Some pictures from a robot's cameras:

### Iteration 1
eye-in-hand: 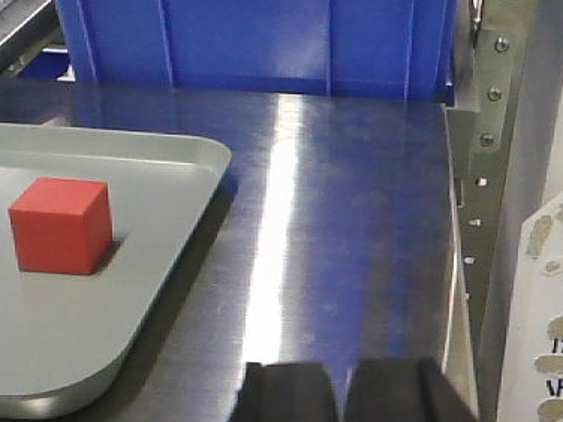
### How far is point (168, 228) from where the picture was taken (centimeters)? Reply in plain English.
Roughly 41.8 centimeters from the viewpoint.

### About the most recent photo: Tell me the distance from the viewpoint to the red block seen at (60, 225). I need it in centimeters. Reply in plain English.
About 36.3 centimeters.

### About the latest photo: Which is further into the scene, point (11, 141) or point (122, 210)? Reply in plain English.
Point (11, 141), by depth.


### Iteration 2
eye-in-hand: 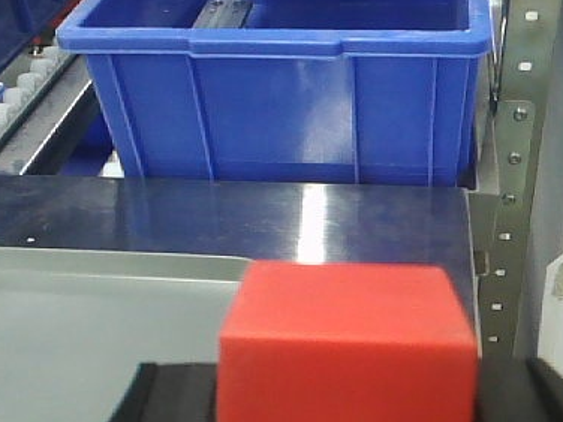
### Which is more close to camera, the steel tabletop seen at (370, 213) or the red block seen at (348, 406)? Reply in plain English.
The red block is closer to the camera.

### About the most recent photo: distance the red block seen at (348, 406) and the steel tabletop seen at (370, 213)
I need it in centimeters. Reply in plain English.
About 52.5 centimeters, straight-line.

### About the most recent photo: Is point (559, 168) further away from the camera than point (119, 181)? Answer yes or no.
yes

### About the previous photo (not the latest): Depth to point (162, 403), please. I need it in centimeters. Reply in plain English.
Somewhere near 30.8 centimeters.

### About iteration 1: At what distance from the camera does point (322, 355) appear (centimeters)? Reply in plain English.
Maybe 33.0 centimeters.

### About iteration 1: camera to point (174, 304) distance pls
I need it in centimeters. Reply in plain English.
About 36.6 centimeters.

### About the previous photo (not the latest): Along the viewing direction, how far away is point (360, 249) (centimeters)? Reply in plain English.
Maybe 40.6 centimeters.

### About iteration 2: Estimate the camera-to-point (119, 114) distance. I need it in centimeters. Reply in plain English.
I'd estimate 66.7 centimeters.

